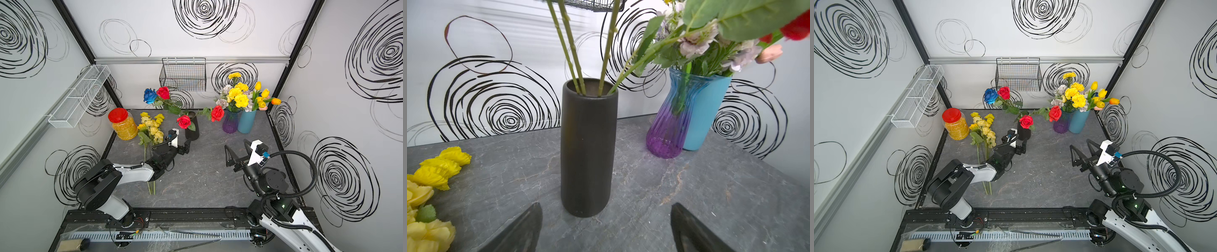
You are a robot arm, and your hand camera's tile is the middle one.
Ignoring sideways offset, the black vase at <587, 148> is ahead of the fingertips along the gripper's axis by 8.5 cm.
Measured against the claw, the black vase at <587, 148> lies left.
